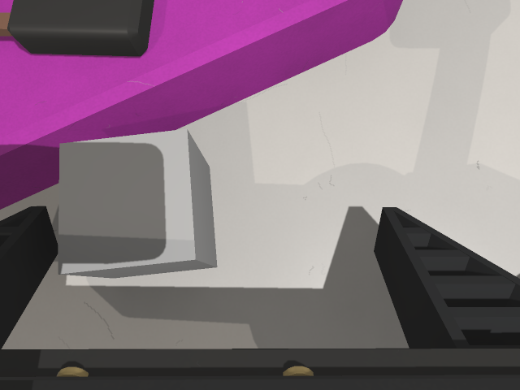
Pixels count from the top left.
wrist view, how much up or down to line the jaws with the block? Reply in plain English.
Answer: Viewed through the wrist-mounted camera, the block is displaced vertically from the gripper's boresight by 1.3 centimetres up.
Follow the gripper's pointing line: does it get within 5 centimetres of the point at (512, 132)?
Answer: no
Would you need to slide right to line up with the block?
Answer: no
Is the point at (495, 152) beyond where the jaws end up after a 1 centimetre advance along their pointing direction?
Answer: yes
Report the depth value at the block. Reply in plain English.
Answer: From the viewpoint of this photo, the block is 9.9 centimetres away.
